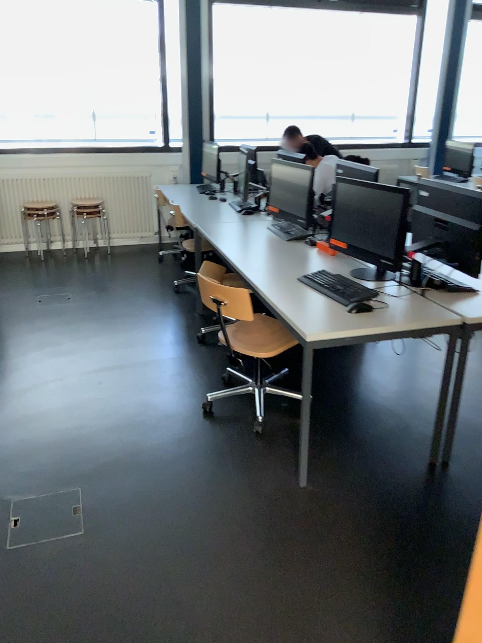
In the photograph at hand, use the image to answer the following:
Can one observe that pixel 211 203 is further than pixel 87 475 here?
Yes

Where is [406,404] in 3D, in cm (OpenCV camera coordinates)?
(93, 50, 299)

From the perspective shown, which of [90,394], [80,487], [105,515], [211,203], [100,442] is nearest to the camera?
[105,515]

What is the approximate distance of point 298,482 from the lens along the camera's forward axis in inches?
92.5

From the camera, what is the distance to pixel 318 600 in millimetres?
1797

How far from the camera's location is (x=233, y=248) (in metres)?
3.30

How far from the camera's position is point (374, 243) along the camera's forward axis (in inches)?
106

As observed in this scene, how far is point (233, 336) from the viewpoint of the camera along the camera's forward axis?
272cm

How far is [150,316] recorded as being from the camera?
4.16 m

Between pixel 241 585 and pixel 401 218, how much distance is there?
169cm

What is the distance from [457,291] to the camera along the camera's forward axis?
2.50m

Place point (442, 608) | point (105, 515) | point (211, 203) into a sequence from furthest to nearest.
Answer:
point (211, 203)
point (105, 515)
point (442, 608)

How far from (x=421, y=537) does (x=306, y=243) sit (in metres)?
1.96

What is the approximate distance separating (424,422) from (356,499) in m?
0.79

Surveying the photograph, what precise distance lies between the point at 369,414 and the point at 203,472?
3.27 ft

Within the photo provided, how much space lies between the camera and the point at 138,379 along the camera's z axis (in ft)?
10.6

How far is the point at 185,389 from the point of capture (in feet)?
10.2

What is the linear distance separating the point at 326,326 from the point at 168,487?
984 millimetres

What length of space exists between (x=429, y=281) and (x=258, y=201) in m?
2.09

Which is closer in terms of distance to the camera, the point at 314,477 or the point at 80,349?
the point at 314,477

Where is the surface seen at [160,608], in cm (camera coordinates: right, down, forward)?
(-26, 97, 176)

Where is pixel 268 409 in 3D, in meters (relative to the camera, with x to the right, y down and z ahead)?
(0.16, 0.52, 2.92)

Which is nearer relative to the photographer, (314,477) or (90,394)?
(314,477)
